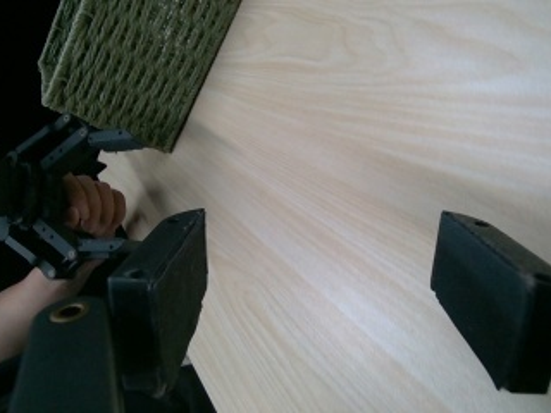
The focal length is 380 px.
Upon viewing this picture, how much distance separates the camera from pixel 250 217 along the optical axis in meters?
0.265

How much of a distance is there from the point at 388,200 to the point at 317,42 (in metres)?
0.137

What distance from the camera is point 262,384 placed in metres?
0.214

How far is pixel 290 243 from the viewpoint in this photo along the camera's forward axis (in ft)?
0.743

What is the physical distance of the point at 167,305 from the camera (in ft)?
0.237

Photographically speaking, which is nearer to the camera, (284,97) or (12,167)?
(284,97)

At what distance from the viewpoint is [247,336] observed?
0.234m

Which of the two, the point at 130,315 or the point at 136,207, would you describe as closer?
the point at 130,315

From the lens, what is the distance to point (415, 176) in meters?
0.173

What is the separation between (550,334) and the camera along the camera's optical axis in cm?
6.5

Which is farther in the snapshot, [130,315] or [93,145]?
[93,145]

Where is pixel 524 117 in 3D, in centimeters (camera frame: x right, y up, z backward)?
(9.7, 3.5, -14.3)

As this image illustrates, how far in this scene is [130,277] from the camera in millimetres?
67

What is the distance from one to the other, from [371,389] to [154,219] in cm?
29.1

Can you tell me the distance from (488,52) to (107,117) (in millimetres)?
318

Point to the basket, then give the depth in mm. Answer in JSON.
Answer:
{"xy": [133, 59], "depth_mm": 345}

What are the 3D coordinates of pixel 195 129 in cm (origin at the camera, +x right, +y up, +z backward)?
(-7.9, 7.6, -37.2)

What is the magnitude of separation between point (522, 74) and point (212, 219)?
0.225 meters
